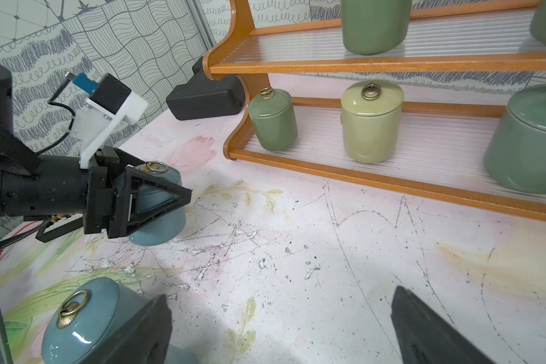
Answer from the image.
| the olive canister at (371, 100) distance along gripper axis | 242 mm. |
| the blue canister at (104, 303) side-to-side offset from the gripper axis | Left by 178 mm. |
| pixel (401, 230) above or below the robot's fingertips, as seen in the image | Above. |
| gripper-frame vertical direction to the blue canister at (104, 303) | Down. |
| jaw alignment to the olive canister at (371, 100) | Right by 115 mm and up by 33 mm. |
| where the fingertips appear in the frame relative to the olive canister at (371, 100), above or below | Below. |
